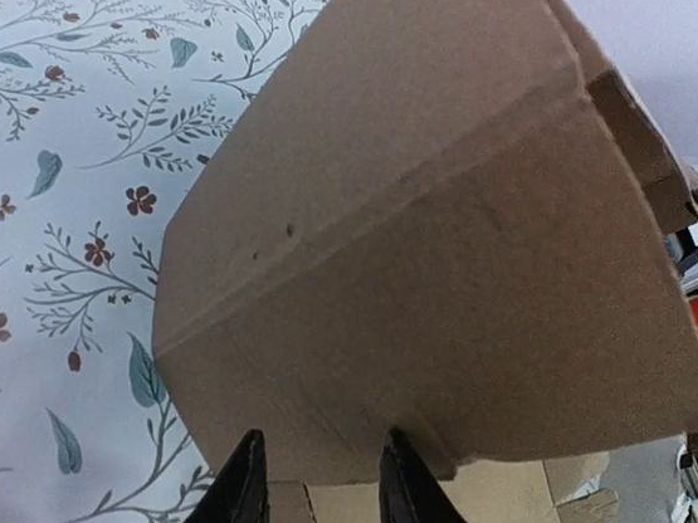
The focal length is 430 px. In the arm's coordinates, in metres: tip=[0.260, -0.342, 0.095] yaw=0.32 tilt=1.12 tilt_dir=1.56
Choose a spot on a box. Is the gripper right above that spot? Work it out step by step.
Box: at (416, 244)
Where the gripper would land: (197, 455)
Error right in the image: about -0.014 m (as if seen from straight overhead; perspective puts the point's pixel right of the landing spot)
Error up in the image: about 0.030 m
Image right, in the arm's axes = (cos(yaw), sin(yaw)) = (cos(0.32), sin(0.32)) = (0.949, 0.315)
Image up, in the arm's axes = (-sin(yaw), cos(yaw)) = (-0.315, 0.949)
Move = error right * image right + error up * image up = -0.014 * (0.949, 0.315) + 0.030 * (-0.315, 0.949) = (-0.023, 0.024) m
Goal = tip + move = (0.260, -0.342) + (-0.023, 0.024) = (0.237, -0.318) m
Distance to move = sqrt((-0.023)^2 + 0.024^2) = 0.033 m
Lined up (within 0.02 m)? 0.033 >= 0.02, so no
